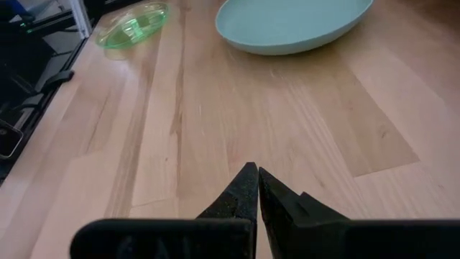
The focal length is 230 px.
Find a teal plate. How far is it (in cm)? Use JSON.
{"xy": [267, 27], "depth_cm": 32.0}
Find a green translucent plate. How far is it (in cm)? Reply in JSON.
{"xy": [141, 21], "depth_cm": 47.9}
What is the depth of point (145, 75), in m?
0.340
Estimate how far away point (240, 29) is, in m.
0.326
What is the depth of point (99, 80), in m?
0.371
